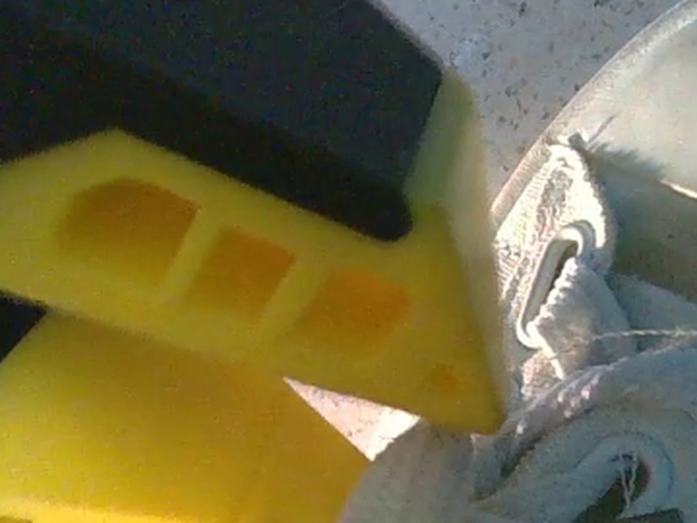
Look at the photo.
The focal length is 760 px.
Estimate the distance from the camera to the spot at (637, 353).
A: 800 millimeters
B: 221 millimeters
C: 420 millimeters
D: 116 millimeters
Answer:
D
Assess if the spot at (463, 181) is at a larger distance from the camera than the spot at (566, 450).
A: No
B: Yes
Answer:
A
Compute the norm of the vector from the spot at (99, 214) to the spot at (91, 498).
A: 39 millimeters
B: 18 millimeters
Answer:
A
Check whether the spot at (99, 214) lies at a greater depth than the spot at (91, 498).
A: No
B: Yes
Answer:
A
